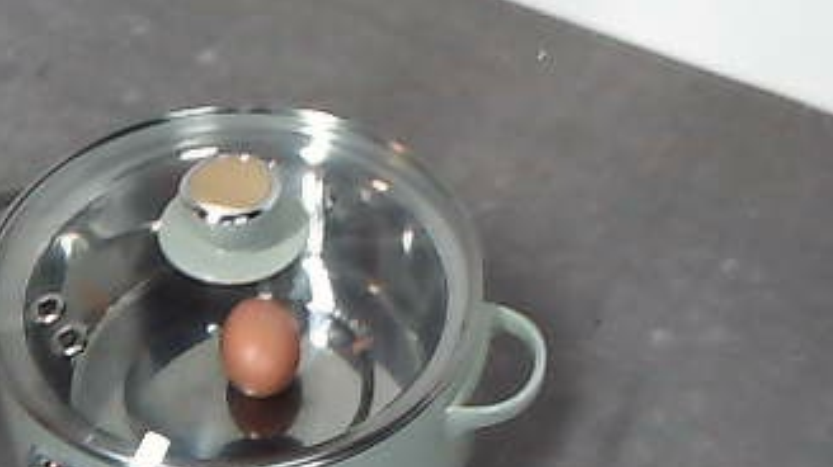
If this picture were rotated 90 degrees clockwise, which of the lid or the brown egg at [260, 351] would be further left? -> the brown egg
If someone pokes the right side of the brown egg at [260, 351] from the camera's perspective, does it slide farther or closer with respect to the lid? -> closer
With x increasing to the right across the image, is the x-coordinate of the brown egg at [260, 351] greater than that of the lid? -> yes
Treating the image as a 2D array with row 0 at the bottom, is the brown egg at [260, 351] in a lower-numbered row than the lid? -> yes
